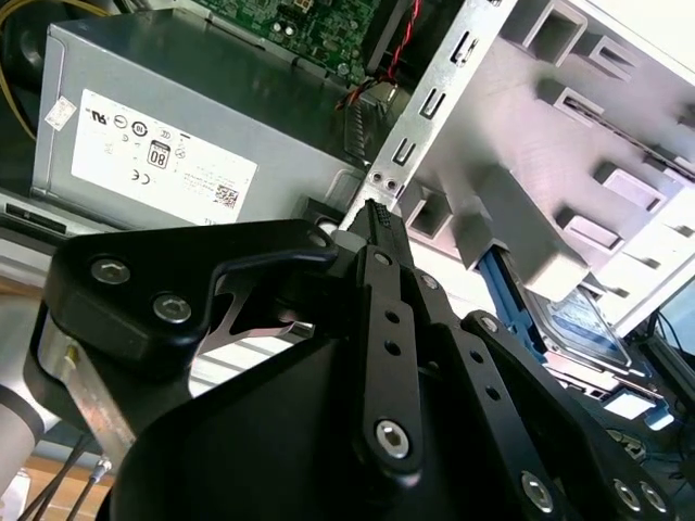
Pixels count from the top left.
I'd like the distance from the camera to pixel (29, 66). 30.9 centimeters or so.
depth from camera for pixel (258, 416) That's 6.8 centimeters.
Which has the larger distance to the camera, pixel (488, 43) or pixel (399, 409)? It would be pixel (488, 43).
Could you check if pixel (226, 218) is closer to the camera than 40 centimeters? Yes.
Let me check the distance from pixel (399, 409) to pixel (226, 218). Estimated: 16.0 centimeters.
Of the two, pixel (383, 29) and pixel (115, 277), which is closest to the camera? I'd say pixel (115, 277).
